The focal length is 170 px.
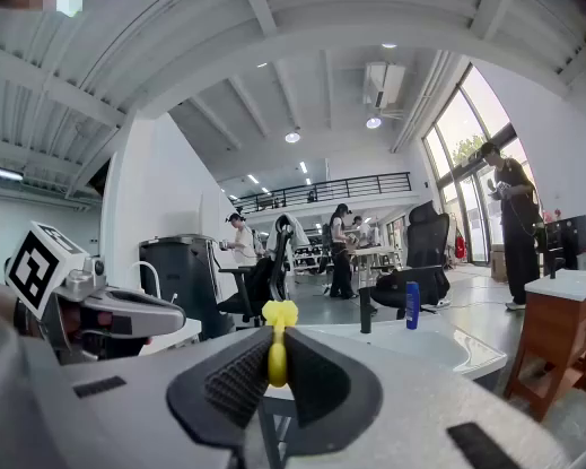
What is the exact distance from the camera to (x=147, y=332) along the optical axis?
0.362ft

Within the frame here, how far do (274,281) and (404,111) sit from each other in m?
6.075

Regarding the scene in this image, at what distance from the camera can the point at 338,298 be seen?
2.772 m

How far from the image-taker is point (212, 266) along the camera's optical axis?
151.2 centimetres

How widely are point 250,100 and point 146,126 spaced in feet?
14.371

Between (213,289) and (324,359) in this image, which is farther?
(213,289)

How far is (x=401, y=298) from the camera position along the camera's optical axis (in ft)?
3.537

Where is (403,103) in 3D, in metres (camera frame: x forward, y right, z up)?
(3.976, 3.387, 3.952)

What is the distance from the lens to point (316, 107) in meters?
4.974

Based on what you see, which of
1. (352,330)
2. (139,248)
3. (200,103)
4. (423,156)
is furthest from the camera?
(423,156)

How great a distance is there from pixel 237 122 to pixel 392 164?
573.1 cm

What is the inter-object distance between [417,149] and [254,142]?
579.4 cm

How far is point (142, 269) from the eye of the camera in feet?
3.817

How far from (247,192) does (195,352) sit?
748.3cm

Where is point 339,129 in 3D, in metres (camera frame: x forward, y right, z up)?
(5.790, 1.771, 3.932)

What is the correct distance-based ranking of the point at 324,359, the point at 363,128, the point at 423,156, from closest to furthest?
the point at 324,359 → the point at 423,156 → the point at 363,128

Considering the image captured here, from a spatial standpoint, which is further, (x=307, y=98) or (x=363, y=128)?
(x=363, y=128)

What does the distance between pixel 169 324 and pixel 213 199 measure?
2.909m

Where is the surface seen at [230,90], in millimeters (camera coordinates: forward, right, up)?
(3885, -1695, 4155)

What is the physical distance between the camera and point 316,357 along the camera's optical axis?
0.225 feet

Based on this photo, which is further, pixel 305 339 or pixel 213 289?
pixel 213 289

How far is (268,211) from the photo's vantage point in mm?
6354

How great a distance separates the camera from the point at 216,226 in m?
2.585
